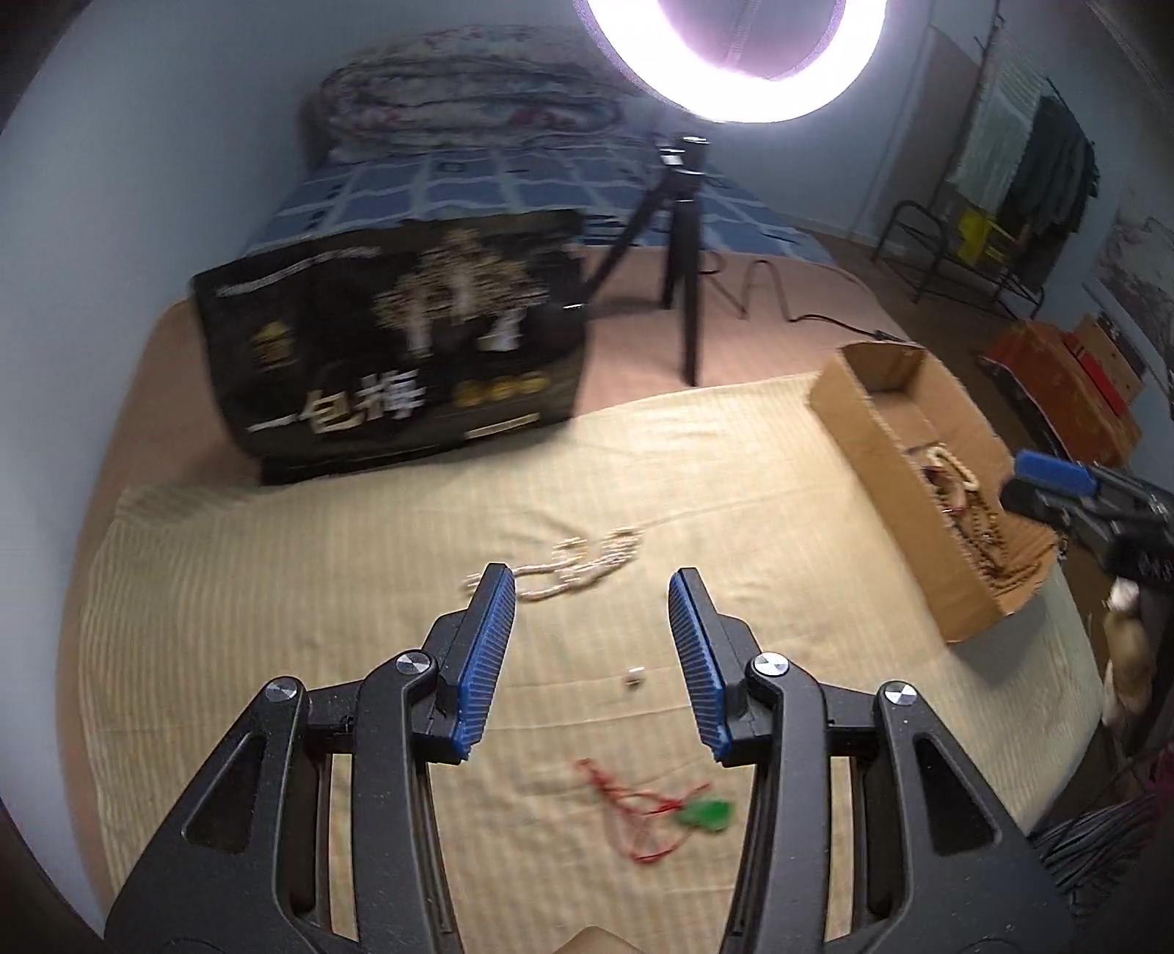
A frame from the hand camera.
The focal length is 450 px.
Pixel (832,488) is 0.00 meters above the bed.
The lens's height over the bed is 0.24 meters.
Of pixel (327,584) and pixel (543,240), pixel (327,584) is lower.
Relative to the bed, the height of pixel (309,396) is 0.06 meters.
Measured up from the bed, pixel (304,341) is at 0.09 meters.
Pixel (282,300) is 0.12 meters above the bed.
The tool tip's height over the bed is 0.11 meters.
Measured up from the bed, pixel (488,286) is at 0.11 meters.
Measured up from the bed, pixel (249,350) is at 0.10 meters.
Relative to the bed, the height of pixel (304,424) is 0.05 meters.
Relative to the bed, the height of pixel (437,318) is 0.09 meters.
